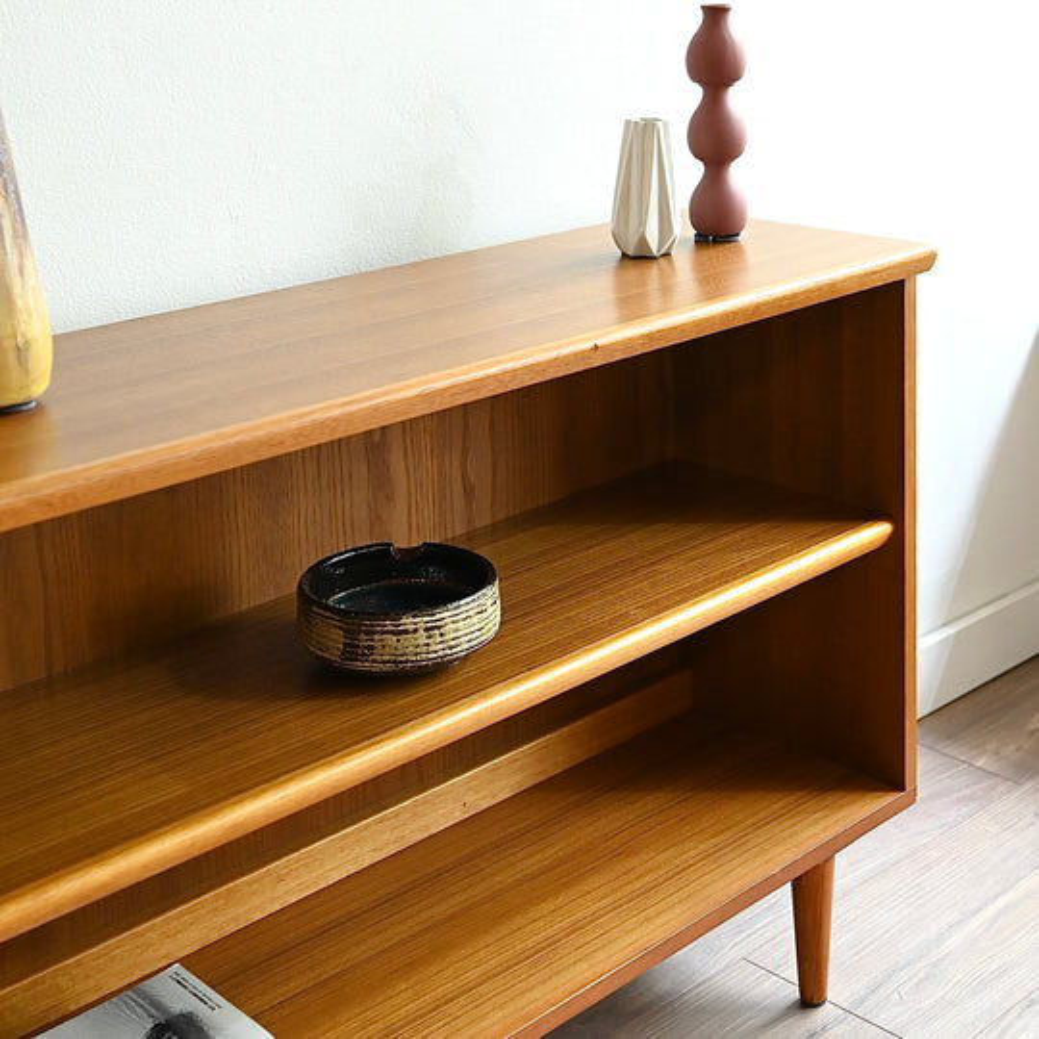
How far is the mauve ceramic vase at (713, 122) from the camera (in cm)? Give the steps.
Edges: (713, 4), (718, 243)
Real size: about 23.3 cm
Apparent size = sqrt((718 - 713)^2 + (243 - 4)^2) = 239 px
Focal length: about 1570 px
Distance from the camera = focal length * real size / apparent size = 1570 * 23.3 / 239 = 153.1 cm
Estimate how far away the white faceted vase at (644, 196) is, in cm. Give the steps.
Edges: (645, 117), (644, 259)
Real size: about 13.3 cm
Apparent size = sqrt((645 - 644)^2 + (259 - 117)^2) = 142 px
Distance from the camera = focal length * real size / apparent size = 1570 * 13.3 / 142 = 147.0 cm
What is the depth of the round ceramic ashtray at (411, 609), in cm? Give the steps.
Edges: (296, 608), (501, 608)
Real size: about 16.6 cm
Apparent size = 501 - 296 = 205 px
Distance from the camera = focal length * real size / apparent size = 1570 * 16.6 / 205 = 127.1 cm
